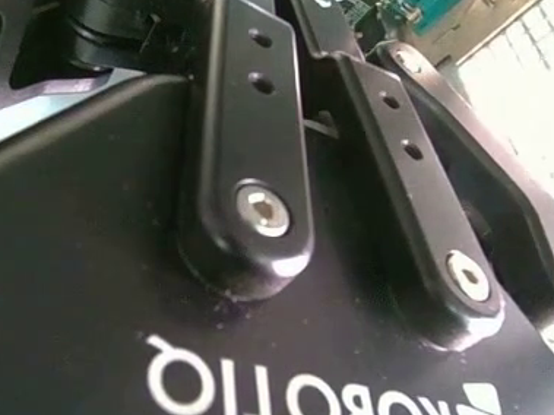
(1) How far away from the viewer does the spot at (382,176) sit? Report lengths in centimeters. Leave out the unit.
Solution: 10.7
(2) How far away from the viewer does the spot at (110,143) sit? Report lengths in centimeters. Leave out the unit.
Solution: 8.8
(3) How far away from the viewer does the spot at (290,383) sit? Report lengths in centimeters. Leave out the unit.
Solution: 7.7
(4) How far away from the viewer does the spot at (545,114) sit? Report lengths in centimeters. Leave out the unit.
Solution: 17.9
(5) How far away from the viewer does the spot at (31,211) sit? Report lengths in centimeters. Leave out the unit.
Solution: 7.3
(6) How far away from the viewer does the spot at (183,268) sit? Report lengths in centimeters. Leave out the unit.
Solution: 8.0
